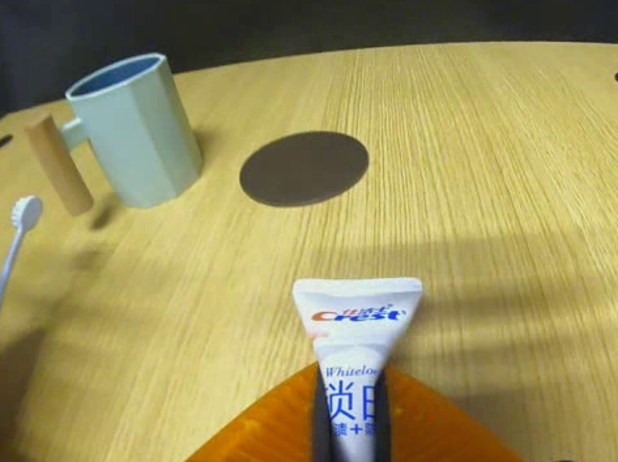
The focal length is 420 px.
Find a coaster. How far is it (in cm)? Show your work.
Pixel: (303, 167)
Opposite edges: (239, 183), (367, 155)
Span in the image = √((367 - 239)² + (183 - 155)²) = 131 px
Real span ≈ 9.1 cm
Distance from the camera = focal length · real span / span in the image = 420 · 9.1 / 131 = 29.2 cm
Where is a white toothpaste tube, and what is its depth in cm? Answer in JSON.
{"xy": [357, 325], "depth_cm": 14.9}
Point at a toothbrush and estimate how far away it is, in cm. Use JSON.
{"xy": [25, 215], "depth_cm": 17.2}
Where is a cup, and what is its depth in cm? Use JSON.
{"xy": [136, 132], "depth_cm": 23.8}
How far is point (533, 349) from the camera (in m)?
0.155
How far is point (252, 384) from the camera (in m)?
0.159
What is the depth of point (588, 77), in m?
0.349
